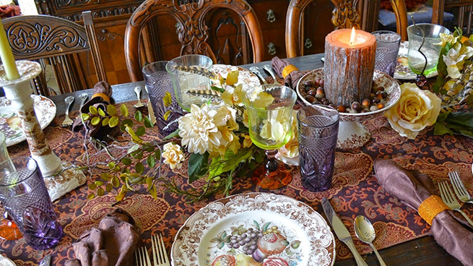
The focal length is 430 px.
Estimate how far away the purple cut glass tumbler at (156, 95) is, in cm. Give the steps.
Opposite edges: (153, 62), (173, 131)
True size ≈ 17.0 cm
Size in the image = √((173 - 153)² + (131 - 62)²) = 72 px
Distance = focal length · true size / size in the image = 430 · 17.0 / 72 = 101.5 cm
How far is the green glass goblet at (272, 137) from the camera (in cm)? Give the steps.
Opposite edges: (271, 86), (267, 189)
True size ≈ 20.0 cm
Size in the image = √((271 - 267)² + (189 - 86)²) = 103 px
Distance = focal length · true size / size in the image = 430 · 20.0 / 103 = 83.5 cm
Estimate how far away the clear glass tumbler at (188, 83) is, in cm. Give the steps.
Opposite edges: (188, 54), (188, 111)
True size ≈ 12.9 cm
Size in the image = 111 - 54 = 57 px
Distance = focal length · true size / size in the image = 430 · 12.9 / 57 = 97.3 cm
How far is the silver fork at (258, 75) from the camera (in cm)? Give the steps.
Opposite edges: (250, 67), (265, 82)
True size ≈ 6.3 cm
Size in the image = √((265 - 250)² + (82 - 67)²) = 21 px
Distance = focal length · true size / size in the image = 430 · 6.3 / 21 = 129.0 cm
